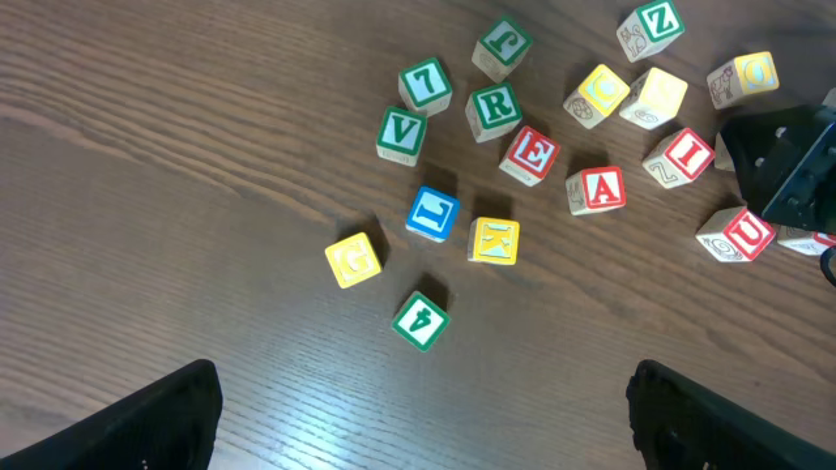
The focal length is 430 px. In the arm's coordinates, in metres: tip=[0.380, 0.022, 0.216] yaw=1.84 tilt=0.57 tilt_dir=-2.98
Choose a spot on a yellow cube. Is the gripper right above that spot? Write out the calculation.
Yellow cube: at (353, 259)
Going straight down, the gripper lands at: (400, 316)
Error right in the picture ≈ -0.032 m
Error up in the picture ≈ 0.039 m
Picture right, in the arm's axes = (cos(yaw), sin(yaw)) = (cos(1.84), sin(1.84)) = (-0.266, 0.964)
Picture up, in the arm's axes = (-sin(yaw), cos(yaw)) = (-0.964, -0.266)
Move = error right * picture right + error up * picture up = -0.032 * (-0.266, 0.964) + 0.039 * (-0.964, -0.266) = (-0.029, -0.041) m
Goal = tip + move = (0.380, 0.022) + (-0.029, -0.041) = (0.351, -0.019) m
Distance to move = sqrt((-0.029)^2 + (-0.041)^2) = 0.050 m
Lined up (within 0.02 m)? 0.050 >= 0.02, so no
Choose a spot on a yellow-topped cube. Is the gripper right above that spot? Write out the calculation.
Yellow-topped cube: at (651, 105)
Going straight down, the gripper lands at: (400, 316)
Error right in the picture ≈ 0.181 m
Error up in the picture ≈ 0.153 m
Picture right, in the arm's axes = (cos(yaw), sin(yaw)) = (cos(1.84), sin(1.84)) = (-0.266, 0.964)
Picture up, in the arm's axes = (-sin(yaw), cos(yaw)) = (-0.964, -0.266)
Move = error right * picture right + error up * picture up = 0.181 * (-0.266, 0.964) + 0.153 * (-0.964, -0.266) = (-0.196, 0.134) m
Goal = tip + move = (0.380, 0.022) + (-0.196, 0.134) = (0.184, 0.156) m
Distance to move = sqrt((-0.196)^2 + 0.134^2) = 0.237 m
Lined up (within 0.02 m)? 0.237 >= 0.02, so no
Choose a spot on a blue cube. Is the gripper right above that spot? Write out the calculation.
Blue cube: at (431, 221)
Going straight down, the gripper lands at: (400, 316)
Error right in the picture ≈ 0.021 m
Error up in the picture ≈ 0.066 m
Picture right, in the arm's axes = (cos(yaw), sin(yaw)) = (cos(1.84), sin(1.84)) = (-0.266, 0.964)
Picture up, in the arm's axes = (-sin(yaw), cos(yaw)) = (-0.964, -0.266)
Move = error right * picture right + error up * picture up = 0.021 * (-0.266, 0.964) + 0.066 * (-0.964, -0.266) = (-0.069, 0.003) m
Goal = tip + move = (0.380, 0.022) + (-0.069, 0.003) = (0.311, 0.025) m
Distance to move = sqrt((-0.069)^2 + 0.003^2) = 0.069 m
Lined up (within 0.02 m)? 0.069 >= 0.02, so no
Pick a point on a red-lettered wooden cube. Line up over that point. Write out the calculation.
Red-lettered wooden cube: at (529, 158)
Going straight down, the gripper lands at: (400, 316)
Error right in the picture ≈ 0.090 m
Error up in the picture ≈ 0.111 m
Picture right, in the arm's axes = (cos(yaw), sin(yaw)) = (cos(1.84), sin(1.84)) = (-0.266, 0.964)
Picture up, in the arm's axes = (-sin(yaw), cos(yaw)) = (-0.964, -0.266)
Move = error right * picture right + error up * picture up = 0.090 * (-0.266, 0.964) + 0.111 * (-0.964, -0.266) = (-0.131, 0.057) m
Goal = tip + move = (0.380, 0.022) + (-0.131, 0.057) = (0.249, 0.079) m
Distance to move = sqrt((-0.131)^2 + 0.057^2) = 0.143 m
Already lined up (within 0.02 m)? 0.143 >= 0.02, so no
